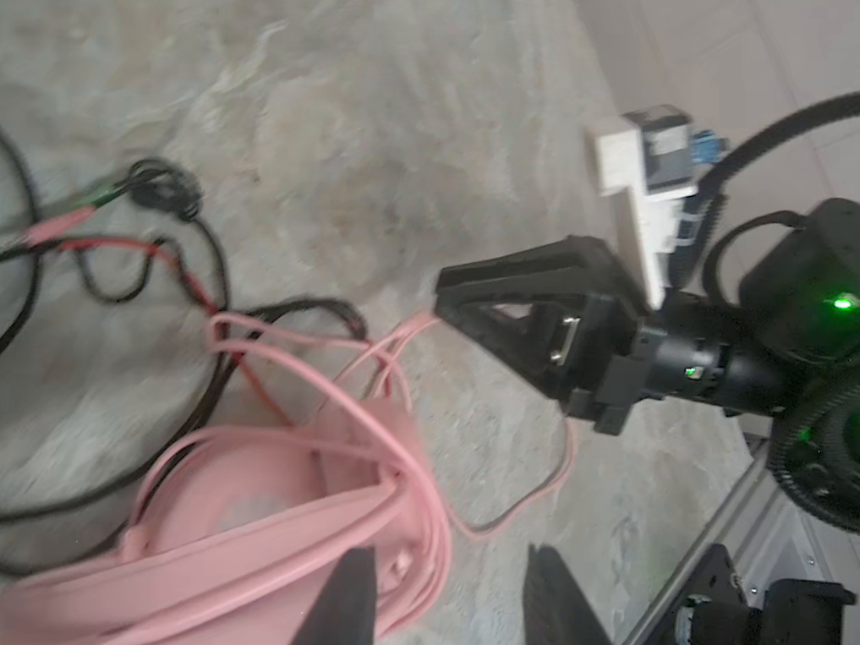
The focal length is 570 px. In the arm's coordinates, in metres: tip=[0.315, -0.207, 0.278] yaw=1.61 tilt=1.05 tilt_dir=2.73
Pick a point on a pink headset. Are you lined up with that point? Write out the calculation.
Pink headset: pixel (192, 597)
Spot straight below the gripper: (195, 556)
Offset right in the picture ≈ 0.001 m
Offset up in the picture ≈ -0.011 m
Picture right, in the arm's axes = (cos(yaw), sin(yaw)) = (cos(1.61), sin(1.61)) = (-0.039, 0.999)
Picture up, in the arm's axes = (-sin(yaw), cos(yaw)) = (-0.999, -0.039)
Move = offset right × picture right + offset up × picture up = 0.001 × (-0.039, 0.999) + (-0.011) × (-0.999, -0.039) = (0.011, 0.001) m
Goal = tip + move = (0.315, -0.207) + (0.011, 0.001) = (0.326, -0.206) m
Length of the move = √(0.011² + 0.001²) = 0.011 m
Lined up (within 0.02 m)? 0.011 < 0.02, so yes
